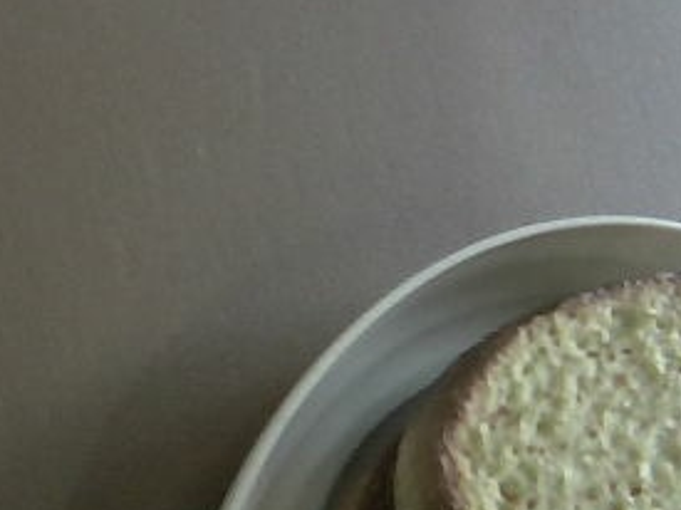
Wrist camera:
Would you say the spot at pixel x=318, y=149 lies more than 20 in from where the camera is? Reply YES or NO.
NO.
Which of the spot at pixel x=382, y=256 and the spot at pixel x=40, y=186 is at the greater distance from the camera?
The spot at pixel x=382, y=256.
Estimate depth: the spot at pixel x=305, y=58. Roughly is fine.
9 in.
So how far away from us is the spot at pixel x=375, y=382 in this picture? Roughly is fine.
8 in.
